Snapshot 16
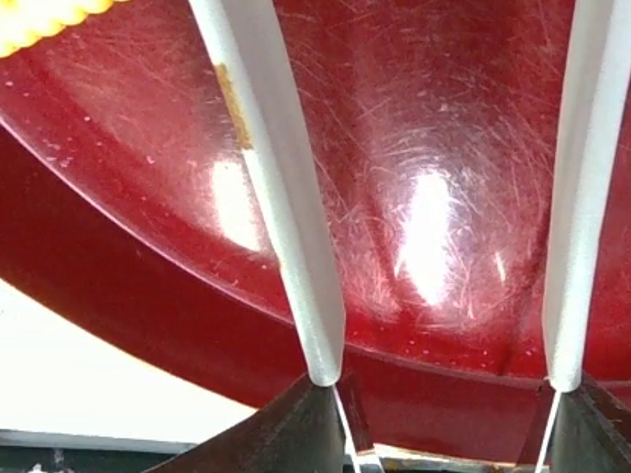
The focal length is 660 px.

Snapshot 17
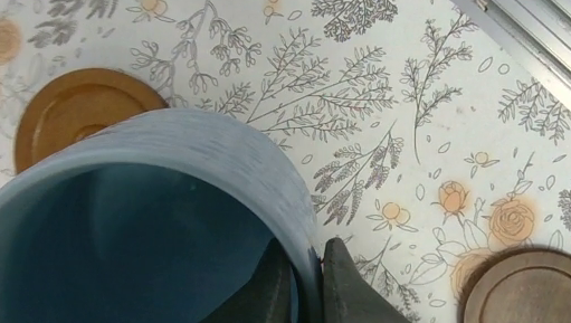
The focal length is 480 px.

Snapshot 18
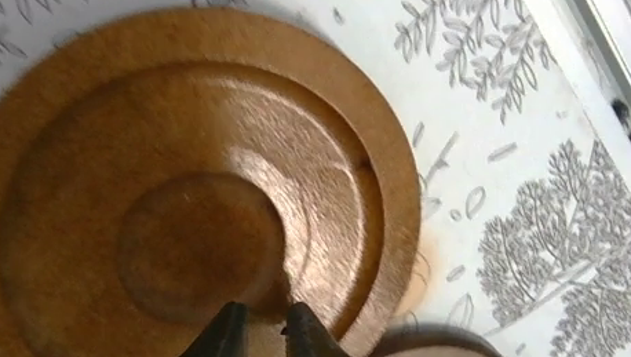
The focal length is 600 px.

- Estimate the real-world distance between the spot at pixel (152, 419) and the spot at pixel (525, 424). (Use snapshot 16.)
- Approx. 5.2 in.
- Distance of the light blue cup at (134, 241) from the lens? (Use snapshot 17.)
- Approx. 6.8 in.
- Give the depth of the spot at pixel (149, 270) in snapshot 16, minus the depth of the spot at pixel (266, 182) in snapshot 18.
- 1.2 in.
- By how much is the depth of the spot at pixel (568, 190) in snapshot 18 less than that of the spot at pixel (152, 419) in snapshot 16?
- 2.5 in.
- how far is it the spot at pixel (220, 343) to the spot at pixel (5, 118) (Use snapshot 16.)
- Approx. 2.7 in.
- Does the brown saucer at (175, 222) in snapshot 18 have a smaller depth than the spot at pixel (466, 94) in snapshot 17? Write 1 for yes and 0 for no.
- 1
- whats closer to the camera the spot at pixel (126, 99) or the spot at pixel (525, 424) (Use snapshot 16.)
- The spot at pixel (126, 99).
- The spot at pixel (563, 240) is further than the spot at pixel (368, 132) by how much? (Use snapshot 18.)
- Approx. 1.8 in.
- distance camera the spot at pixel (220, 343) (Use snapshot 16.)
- Approx. 7.0 in.
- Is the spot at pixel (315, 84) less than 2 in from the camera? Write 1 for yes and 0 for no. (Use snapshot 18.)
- 0
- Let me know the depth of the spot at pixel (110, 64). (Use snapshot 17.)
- Approx. 12.7 in.
